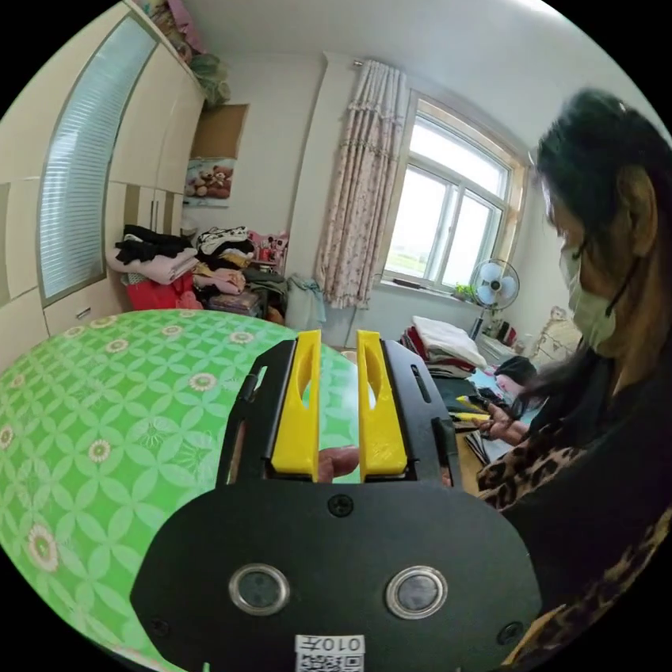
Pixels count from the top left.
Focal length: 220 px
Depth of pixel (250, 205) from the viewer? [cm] Close to 188.5cm.
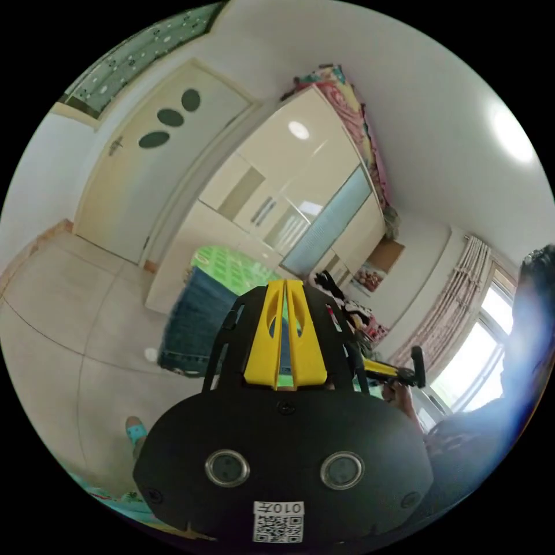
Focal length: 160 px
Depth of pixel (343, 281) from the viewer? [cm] Close to 257.6cm.
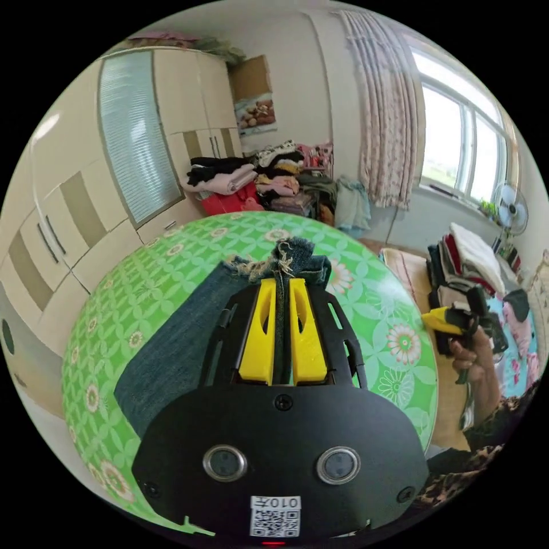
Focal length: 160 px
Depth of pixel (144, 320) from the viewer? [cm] Close to 33.2cm.
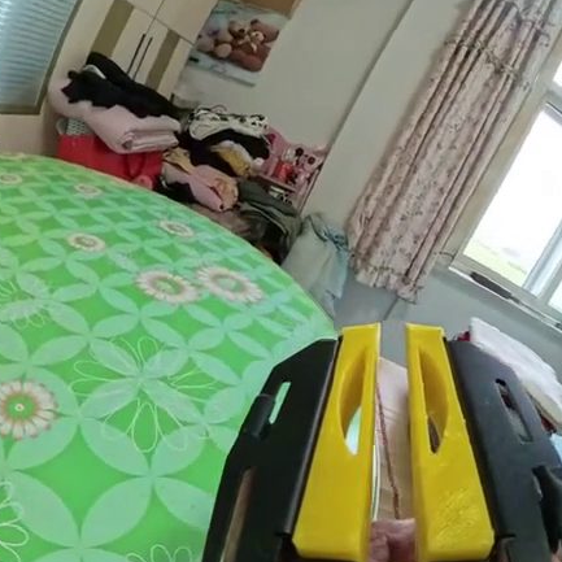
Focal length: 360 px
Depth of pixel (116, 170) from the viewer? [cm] Close to 146.9cm.
